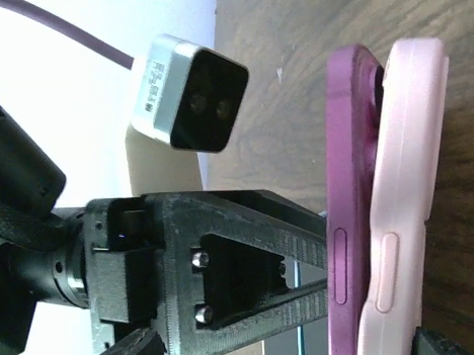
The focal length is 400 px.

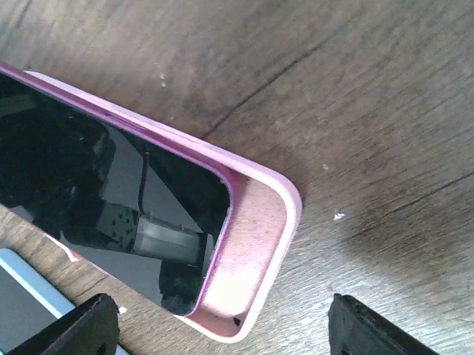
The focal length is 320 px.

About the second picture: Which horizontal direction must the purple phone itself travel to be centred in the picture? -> Right.
